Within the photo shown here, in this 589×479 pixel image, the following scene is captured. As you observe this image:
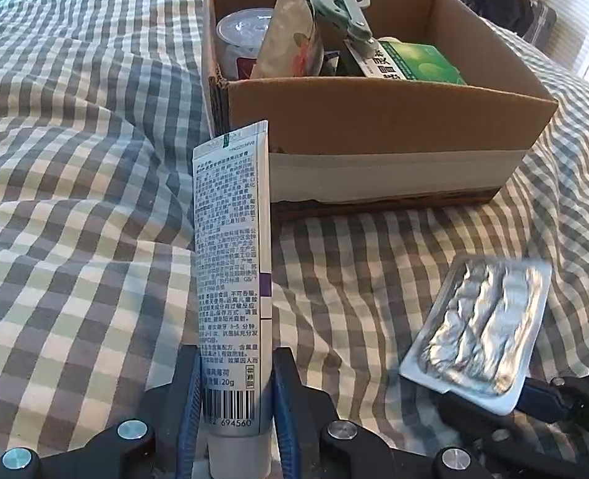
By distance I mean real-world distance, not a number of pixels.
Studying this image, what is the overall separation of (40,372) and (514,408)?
0.213 m

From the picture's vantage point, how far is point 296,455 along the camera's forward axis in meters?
0.072

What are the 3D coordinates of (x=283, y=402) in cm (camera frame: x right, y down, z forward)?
(-0.2, 4.1, 9.0)

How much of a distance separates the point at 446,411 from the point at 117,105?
0.310m

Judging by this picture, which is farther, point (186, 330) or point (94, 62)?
point (94, 62)

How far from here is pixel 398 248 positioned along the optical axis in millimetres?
248

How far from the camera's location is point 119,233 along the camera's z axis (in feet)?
0.564

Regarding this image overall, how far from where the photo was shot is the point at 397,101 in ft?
0.582

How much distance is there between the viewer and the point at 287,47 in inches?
7.58

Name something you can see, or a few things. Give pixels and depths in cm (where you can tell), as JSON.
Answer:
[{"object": "cardboard box", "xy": [379, 111], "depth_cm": 18.1}, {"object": "pale green hanger", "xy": [338, 4]}, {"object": "green carton", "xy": [422, 64], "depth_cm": 23.5}, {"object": "pouch", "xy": [295, 24], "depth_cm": 19.2}, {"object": "white toothpaste tube", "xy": [231, 285], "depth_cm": 10.9}]

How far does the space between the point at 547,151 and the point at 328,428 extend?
407mm

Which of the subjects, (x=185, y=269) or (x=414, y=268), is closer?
(x=185, y=269)

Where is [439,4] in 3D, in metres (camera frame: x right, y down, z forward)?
(0.146, -0.223, 0.294)

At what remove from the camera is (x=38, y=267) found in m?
0.126

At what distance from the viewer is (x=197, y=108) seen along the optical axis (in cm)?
29.6

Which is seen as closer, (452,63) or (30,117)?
(30,117)

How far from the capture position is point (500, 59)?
0.791 feet

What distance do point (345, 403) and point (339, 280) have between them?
8.2 cm
